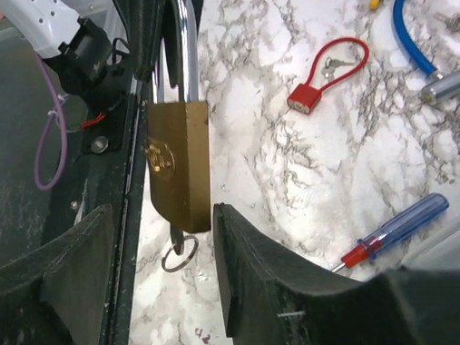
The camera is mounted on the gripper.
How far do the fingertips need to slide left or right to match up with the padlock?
right: 0.6 centimeters
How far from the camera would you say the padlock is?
13.6 centimeters
